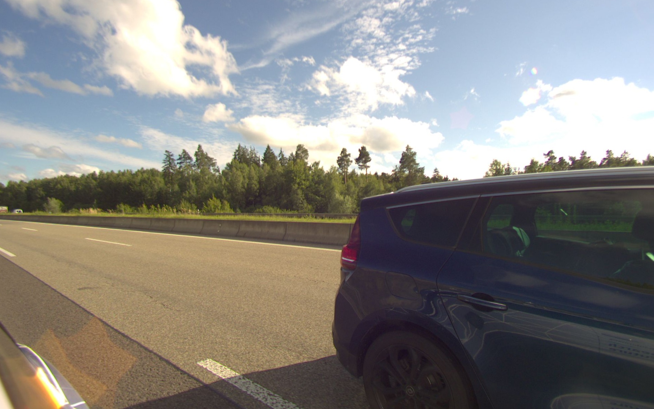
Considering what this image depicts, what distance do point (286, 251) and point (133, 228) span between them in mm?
19466

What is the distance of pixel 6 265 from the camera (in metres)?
9.45

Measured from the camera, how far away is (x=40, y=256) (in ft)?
36.9

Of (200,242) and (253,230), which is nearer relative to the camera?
(200,242)

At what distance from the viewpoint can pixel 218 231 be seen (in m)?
18.3

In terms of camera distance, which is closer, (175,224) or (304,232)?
(304,232)

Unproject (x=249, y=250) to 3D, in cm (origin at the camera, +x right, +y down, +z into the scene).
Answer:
(-263, 152, 1158)

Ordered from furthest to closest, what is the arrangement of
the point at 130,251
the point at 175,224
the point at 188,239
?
the point at 175,224 > the point at 188,239 > the point at 130,251

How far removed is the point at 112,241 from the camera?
1649cm

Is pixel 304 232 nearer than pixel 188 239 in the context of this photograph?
Yes

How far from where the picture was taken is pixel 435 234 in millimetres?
2077

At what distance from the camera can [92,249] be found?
12.9 metres

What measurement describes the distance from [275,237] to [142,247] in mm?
5285

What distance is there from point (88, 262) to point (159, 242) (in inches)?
221

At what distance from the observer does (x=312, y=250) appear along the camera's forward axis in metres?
11.2

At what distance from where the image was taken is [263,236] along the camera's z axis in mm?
15857

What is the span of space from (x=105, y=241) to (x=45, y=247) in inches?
90.0

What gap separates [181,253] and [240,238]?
17.8 feet

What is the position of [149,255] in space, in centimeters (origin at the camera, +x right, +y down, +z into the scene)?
(-577, 159, 1110)

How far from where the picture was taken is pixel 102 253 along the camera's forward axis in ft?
37.2

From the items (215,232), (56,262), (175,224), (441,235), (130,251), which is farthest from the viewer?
(175,224)

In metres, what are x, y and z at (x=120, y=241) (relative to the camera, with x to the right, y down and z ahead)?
(-9.76, 1.68, 16.13)

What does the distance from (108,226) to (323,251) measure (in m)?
25.8
